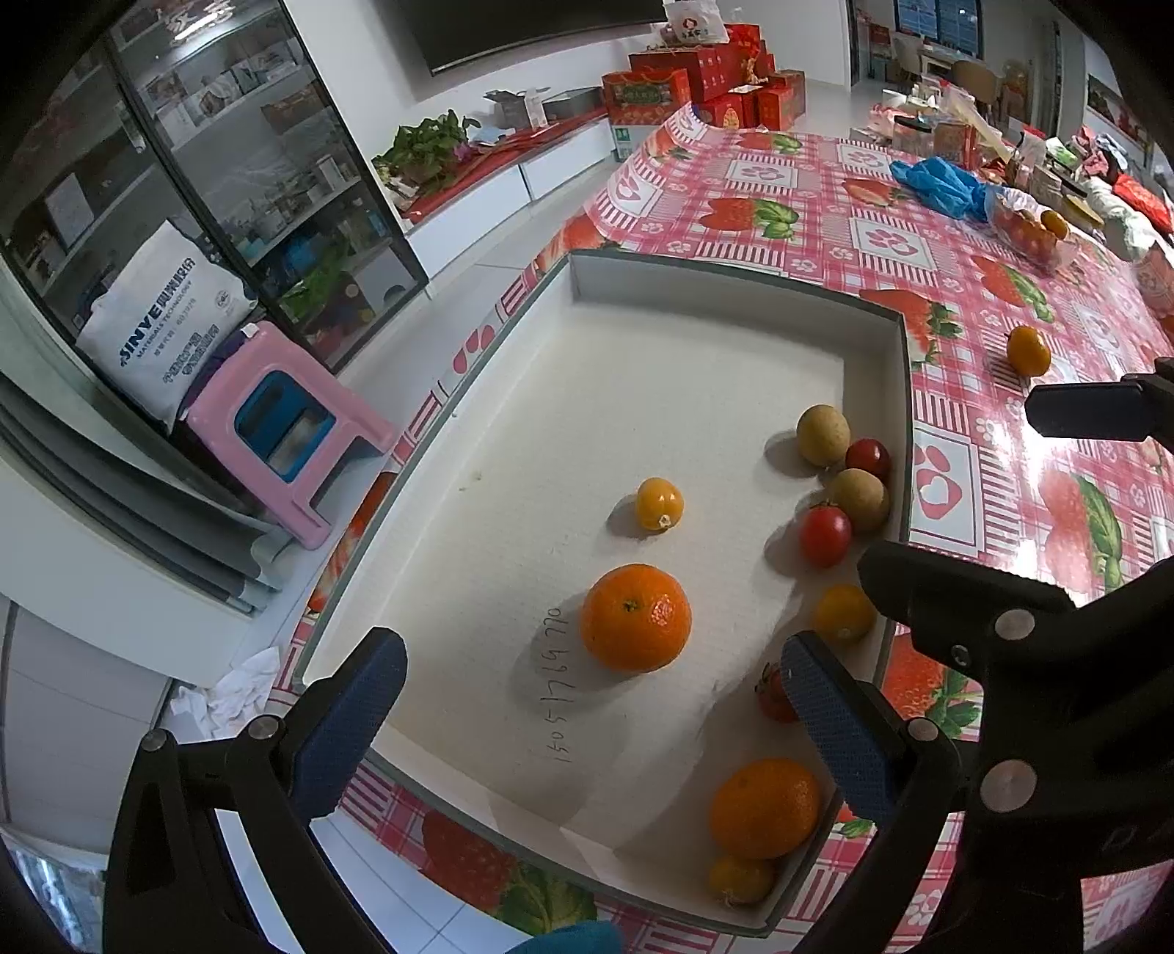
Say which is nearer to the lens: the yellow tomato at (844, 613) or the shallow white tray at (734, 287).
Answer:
The yellow tomato
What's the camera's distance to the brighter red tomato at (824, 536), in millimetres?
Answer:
Approx. 160 millimetres
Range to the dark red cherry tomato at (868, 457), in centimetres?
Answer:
Approx. 17.3 centimetres
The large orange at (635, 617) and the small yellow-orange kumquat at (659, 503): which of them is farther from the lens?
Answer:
The small yellow-orange kumquat
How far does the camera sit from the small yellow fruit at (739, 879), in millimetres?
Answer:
Approx. 107 millimetres
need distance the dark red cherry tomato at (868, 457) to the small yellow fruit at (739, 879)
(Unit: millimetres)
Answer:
Approx. 177 millimetres
